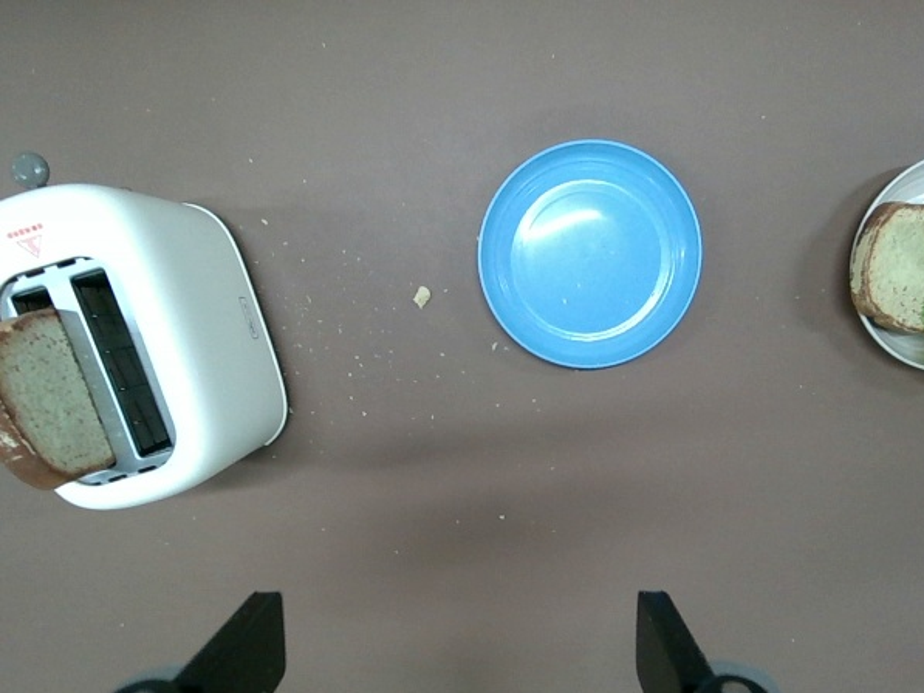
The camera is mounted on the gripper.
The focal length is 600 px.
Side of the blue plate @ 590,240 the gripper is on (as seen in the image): left
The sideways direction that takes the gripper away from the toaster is right.
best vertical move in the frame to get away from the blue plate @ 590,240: down
